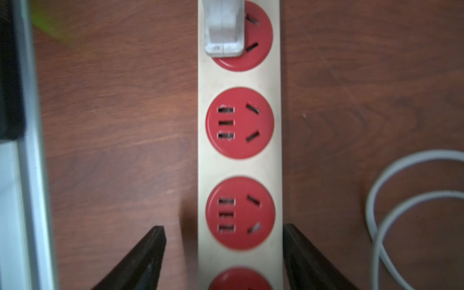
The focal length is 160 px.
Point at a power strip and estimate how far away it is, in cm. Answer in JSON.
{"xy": [260, 167], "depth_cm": 8.6}
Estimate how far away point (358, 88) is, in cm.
11.0
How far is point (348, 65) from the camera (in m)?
0.110
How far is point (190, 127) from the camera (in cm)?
11.3
